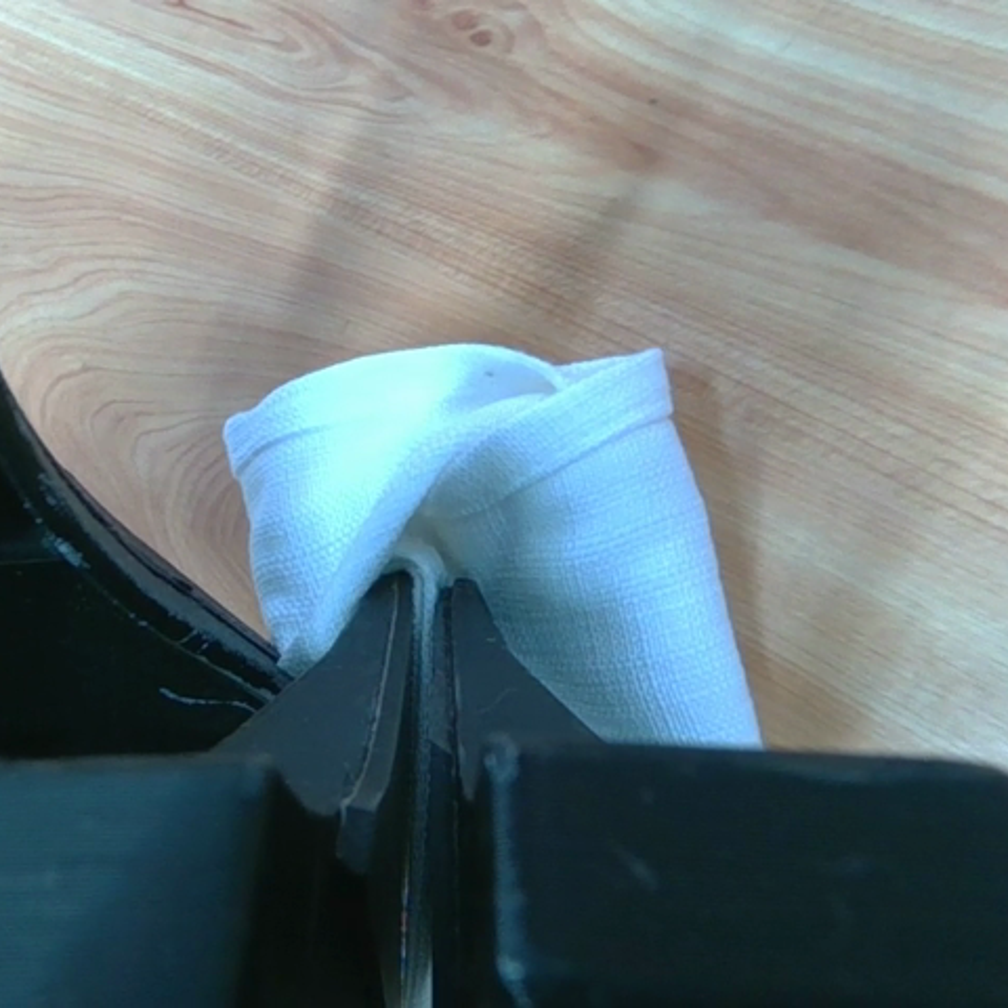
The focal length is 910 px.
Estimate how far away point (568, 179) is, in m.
0.16
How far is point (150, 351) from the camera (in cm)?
19.5
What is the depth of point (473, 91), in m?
0.16
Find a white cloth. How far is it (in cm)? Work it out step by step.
Location: (452, 463)
Endpoints: (253, 533), (713, 549)
Size in pixels = sqrt((713 - 253)**2 + (549 - 533)**2) = 460 px
Real size ~ 7.2 cm
Depth = focal length * real size / size in pixels = 910 * 7.2 / 460 = 14.2 cm
